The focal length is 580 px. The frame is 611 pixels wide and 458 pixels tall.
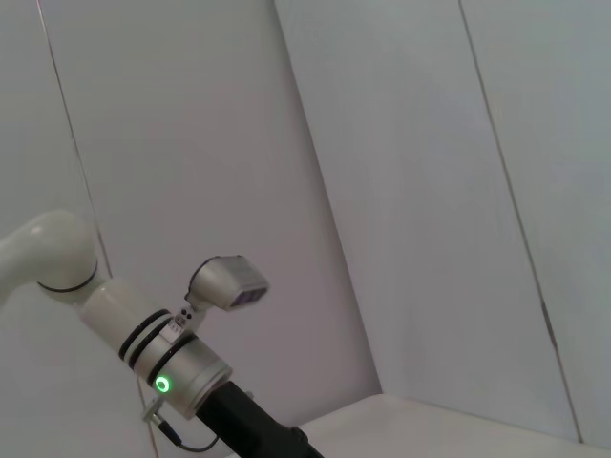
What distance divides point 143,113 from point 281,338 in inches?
17.31

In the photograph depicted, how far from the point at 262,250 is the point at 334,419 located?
30.3 cm

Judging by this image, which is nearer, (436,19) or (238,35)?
(436,19)

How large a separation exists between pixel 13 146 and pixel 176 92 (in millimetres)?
262

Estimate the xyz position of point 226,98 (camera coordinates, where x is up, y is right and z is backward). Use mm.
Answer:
(227, -146, -998)

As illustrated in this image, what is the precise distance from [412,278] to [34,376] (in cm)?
57.0

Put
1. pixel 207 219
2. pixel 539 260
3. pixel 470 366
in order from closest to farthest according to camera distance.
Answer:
1. pixel 539 260
2. pixel 470 366
3. pixel 207 219

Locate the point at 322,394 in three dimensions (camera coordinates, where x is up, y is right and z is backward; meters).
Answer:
(-0.285, 0.018, -1.003)

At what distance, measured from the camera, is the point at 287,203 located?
1020mm

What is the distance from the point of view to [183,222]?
95.5cm

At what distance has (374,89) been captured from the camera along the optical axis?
80.5 cm

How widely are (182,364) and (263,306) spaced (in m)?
0.47

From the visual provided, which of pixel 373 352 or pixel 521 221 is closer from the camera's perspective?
pixel 521 221

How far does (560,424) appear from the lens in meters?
0.65

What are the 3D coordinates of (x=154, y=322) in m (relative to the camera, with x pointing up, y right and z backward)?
(-0.084, -0.143, -0.528)

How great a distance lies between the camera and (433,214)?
757mm

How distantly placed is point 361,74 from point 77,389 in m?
0.62

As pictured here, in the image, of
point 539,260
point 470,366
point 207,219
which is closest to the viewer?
point 539,260

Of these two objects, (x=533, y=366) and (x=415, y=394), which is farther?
(x=415, y=394)

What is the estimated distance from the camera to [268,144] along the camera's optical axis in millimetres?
1017

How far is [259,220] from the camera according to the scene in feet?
3.28

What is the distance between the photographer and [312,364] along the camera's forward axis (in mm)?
1004

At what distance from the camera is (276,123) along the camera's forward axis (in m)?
1.02
